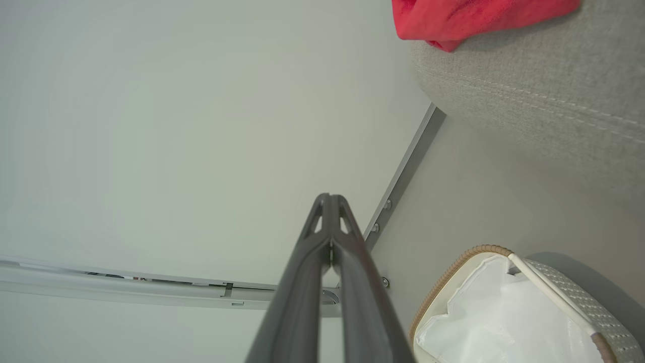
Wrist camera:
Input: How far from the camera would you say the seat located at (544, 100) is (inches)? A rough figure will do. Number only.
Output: 6
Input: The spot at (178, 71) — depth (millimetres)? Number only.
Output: 536
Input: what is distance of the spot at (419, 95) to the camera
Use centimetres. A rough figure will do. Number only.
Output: 66
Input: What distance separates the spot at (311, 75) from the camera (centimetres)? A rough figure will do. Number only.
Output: 59
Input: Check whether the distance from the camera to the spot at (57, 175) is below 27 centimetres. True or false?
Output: false
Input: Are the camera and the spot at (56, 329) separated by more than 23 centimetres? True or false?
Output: true
